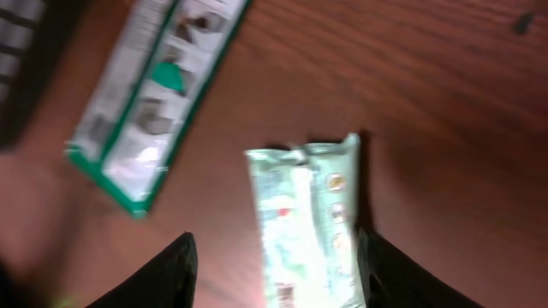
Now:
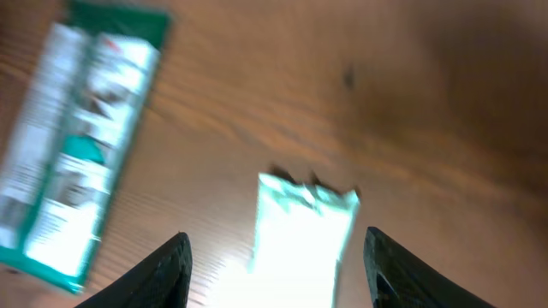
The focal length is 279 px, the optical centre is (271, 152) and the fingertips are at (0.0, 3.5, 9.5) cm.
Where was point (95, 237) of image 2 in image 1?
[162, 168]
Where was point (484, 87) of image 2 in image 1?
out of view
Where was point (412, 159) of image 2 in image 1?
out of view
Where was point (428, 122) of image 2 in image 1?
out of view
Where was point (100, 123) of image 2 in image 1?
[188, 52]
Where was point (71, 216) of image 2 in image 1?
[145, 142]
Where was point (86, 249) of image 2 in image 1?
[151, 178]
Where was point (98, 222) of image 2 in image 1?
[168, 153]
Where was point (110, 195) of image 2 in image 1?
[183, 127]
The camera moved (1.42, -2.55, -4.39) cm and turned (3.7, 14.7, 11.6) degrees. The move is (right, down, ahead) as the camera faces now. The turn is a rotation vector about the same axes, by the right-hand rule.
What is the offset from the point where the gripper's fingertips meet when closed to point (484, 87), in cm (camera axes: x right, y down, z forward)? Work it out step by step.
Match in image 1: out of view, so can't triangulate
Estimated depth ≈ 23.3 cm
Right of the camera ≈ 18.0 cm
Down from the camera ≈ -5.5 cm
Offset = (right, down, depth) - fingertips = (18.0, -5.5, 23.3) - (0.0, 3.5, 9.5) = (18.0, -9.0, 13.8) cm
Between the fingers? no
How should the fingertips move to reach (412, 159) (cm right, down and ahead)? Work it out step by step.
Match in image 1: out of view, so can't triangulate
Estimated depth ≈ 23.6 cm
Right of the camera = (x - centre x) * depth / focal length = (412 - 271) * 23.6 / 279 = 11.9 cm
Down from the camera = (y - centre y) * depth / focal length = (159 - 152) * 23.6 / 279 = 0.6 cm
Offset = (right, down, depth) - fingertips = (11.9, 0.6, 23.6) - (0.0, 3.5, 9.5) = (11.9, -2.9, 14.1) cm
Between the fingers? no
